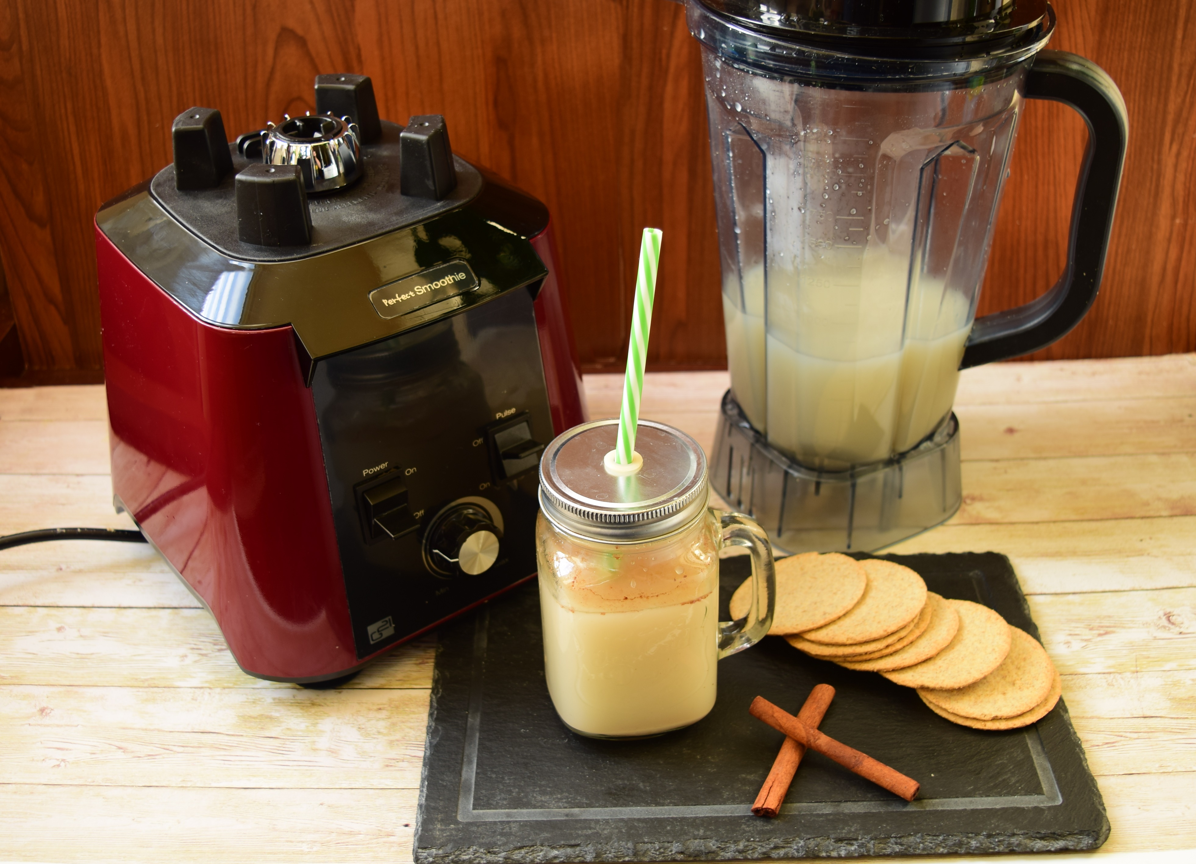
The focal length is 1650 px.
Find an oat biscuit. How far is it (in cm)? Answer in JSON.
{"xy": [807, 591], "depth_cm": 79.3}
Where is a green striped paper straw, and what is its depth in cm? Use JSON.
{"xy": [639, 343], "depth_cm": 67.4}
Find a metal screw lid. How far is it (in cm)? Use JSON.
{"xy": [622, 495], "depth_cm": 67.9}
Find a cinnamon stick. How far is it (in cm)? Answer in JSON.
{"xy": [835, 749], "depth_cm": 71.8}
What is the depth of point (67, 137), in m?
0.93
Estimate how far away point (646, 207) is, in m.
0.97
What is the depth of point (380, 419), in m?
0.72
